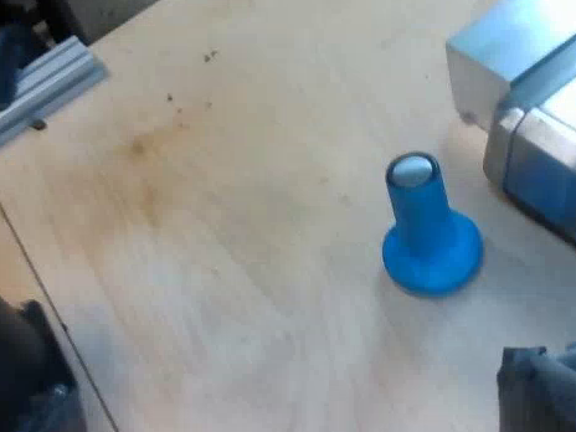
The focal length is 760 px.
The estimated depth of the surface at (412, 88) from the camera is 19 inches.
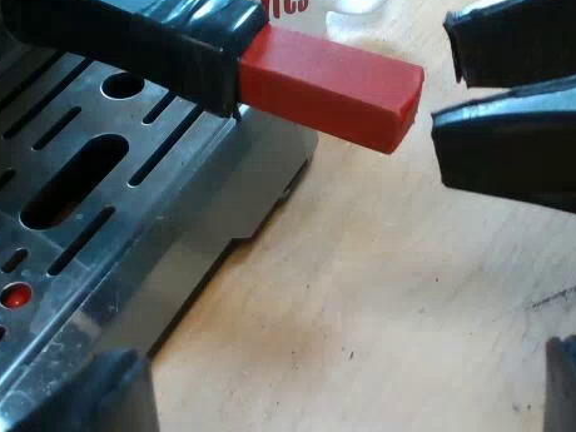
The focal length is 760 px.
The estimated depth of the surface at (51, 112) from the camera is 13 inches.
